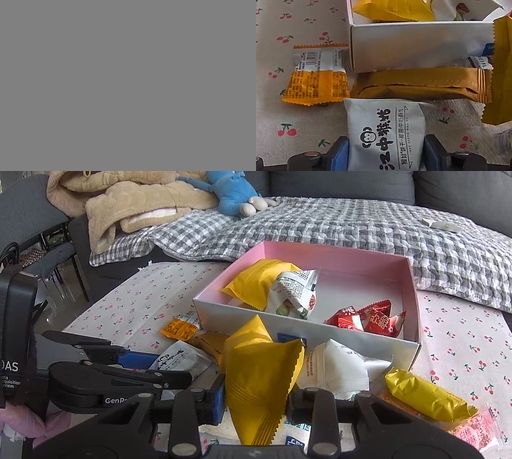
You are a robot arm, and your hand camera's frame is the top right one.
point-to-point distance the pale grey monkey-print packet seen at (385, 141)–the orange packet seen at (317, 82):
8.3 cm.
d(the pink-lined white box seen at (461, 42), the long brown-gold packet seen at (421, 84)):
5.1 cm.
